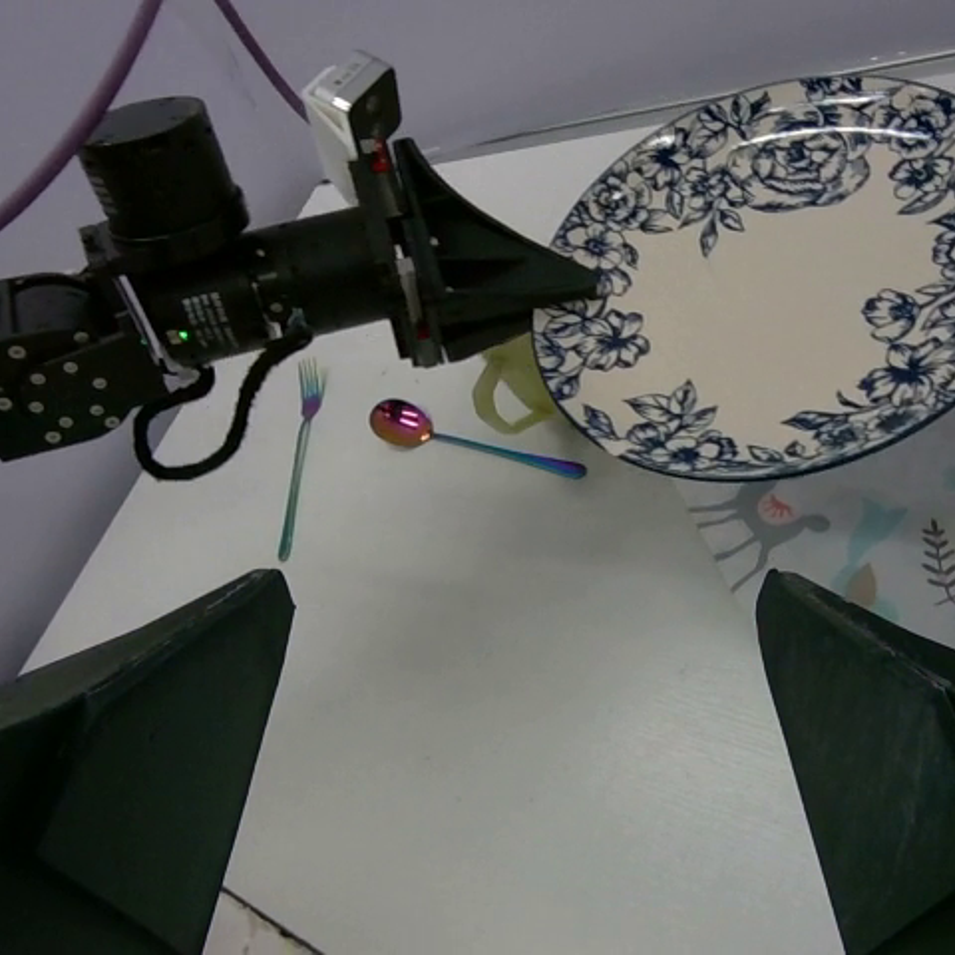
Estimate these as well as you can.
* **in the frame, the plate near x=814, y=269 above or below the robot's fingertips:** above
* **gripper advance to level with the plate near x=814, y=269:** 21 cm
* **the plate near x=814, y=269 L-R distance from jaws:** 13 cm right
